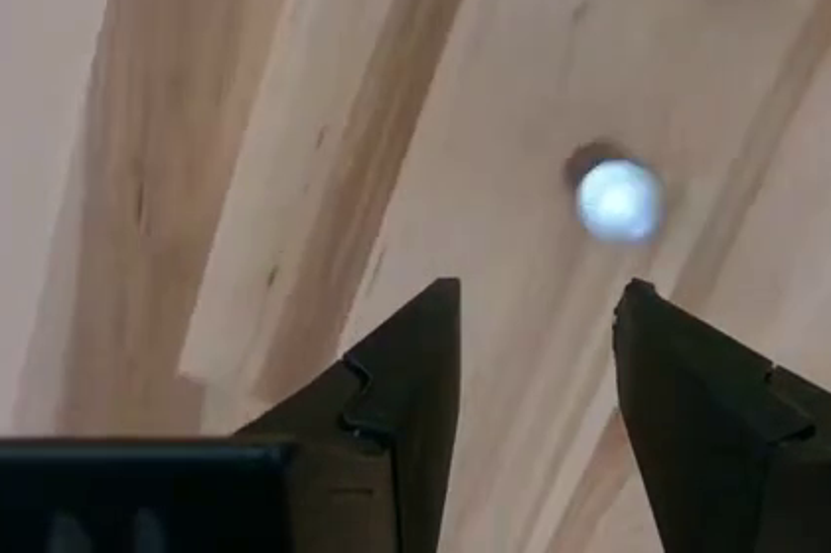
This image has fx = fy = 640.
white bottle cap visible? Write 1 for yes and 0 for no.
1
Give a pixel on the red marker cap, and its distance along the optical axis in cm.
I don't see the red marker cap anywhere in the frame.
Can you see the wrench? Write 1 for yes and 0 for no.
0
